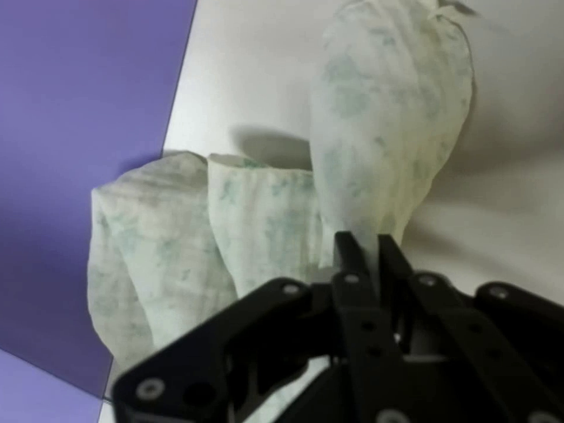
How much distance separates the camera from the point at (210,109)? 19.9 centimetres
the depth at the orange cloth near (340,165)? I can't tell, because I don't see any orange cloth.
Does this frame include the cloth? yes
